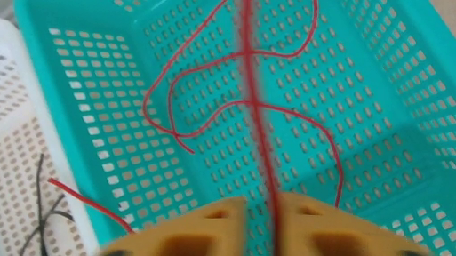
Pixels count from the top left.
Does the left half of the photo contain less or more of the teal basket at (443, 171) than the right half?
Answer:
less
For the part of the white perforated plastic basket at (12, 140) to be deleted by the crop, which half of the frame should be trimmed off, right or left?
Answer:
left
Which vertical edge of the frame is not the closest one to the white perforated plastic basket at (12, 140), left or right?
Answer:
right
